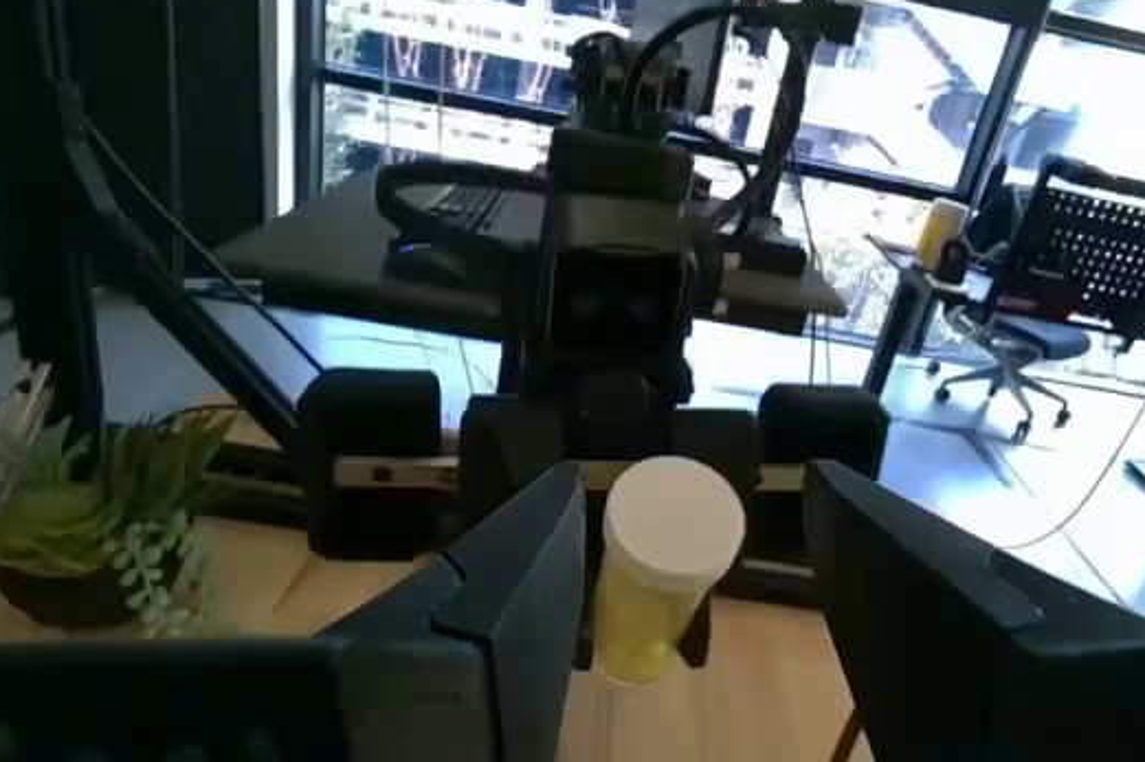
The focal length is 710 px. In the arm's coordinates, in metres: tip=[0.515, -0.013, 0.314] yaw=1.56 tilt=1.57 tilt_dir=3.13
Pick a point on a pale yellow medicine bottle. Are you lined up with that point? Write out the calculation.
Pale yellow medicine bottle: pixel (675, 517)
Spot straight below the gripper: (677, 591)
Error right in the image ≈ 0.000 m
Error up in the image ≈ 0.014 m
Image right, in the arm's axes = (cos(yaw), sin(yaw)) = (cos(1.56), sin(1.56)) = (0.011, 1.000)
Image up, in the arm's axes = (-sin(yaw), cos(yaw)) = (-1.000, 0.011)
Move = error right · image right + error up · image up = 0.000 · (0.011, 1.000) + 0.014 · (-1.000, 0.011) = (-0.014, 0.000) m
Target = tip + move = (0.515, -0.013) + (-0.014, 0.000) = (0.501, -0.013) m
Distance to move = √((-0.014)² + 0.000²) = 0.014 m
Lined up (within 0.02 m)? 0.014 < 0.02, so yes
